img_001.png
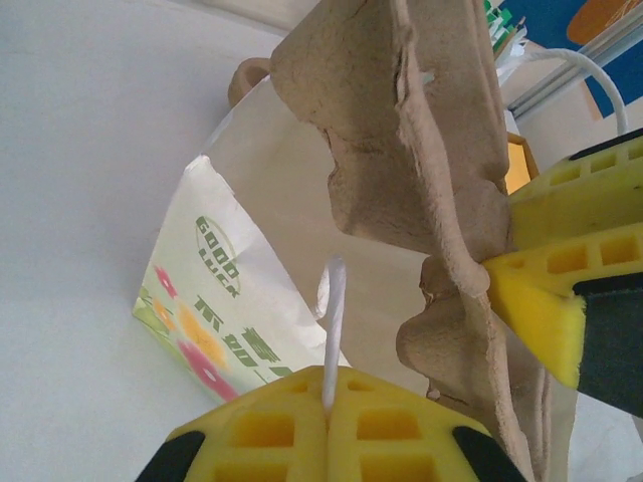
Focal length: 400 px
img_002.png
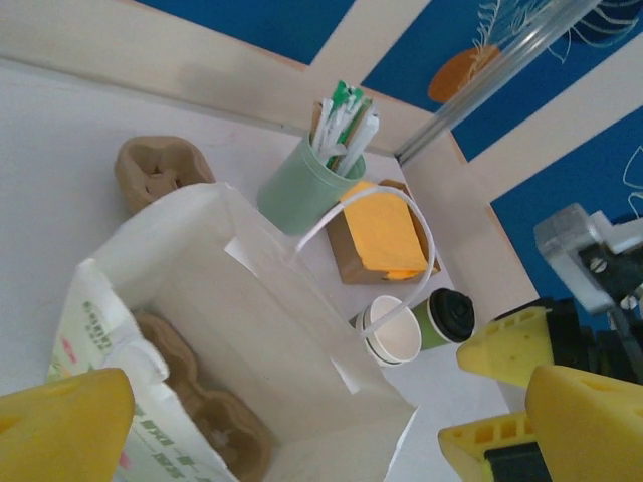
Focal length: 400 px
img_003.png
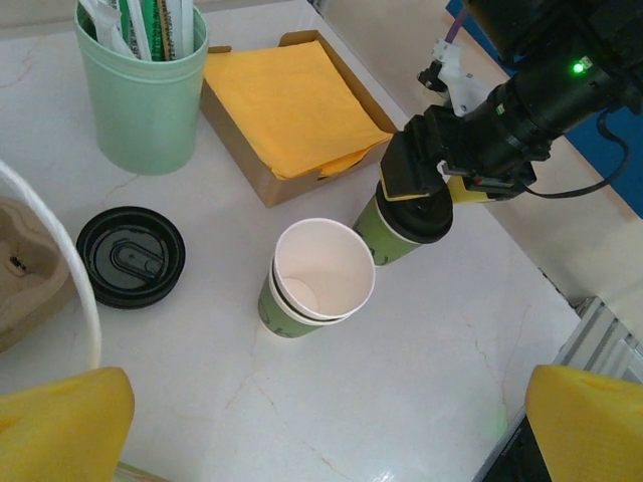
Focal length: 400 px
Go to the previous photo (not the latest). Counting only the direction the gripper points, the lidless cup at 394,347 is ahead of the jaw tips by 0.32 m.
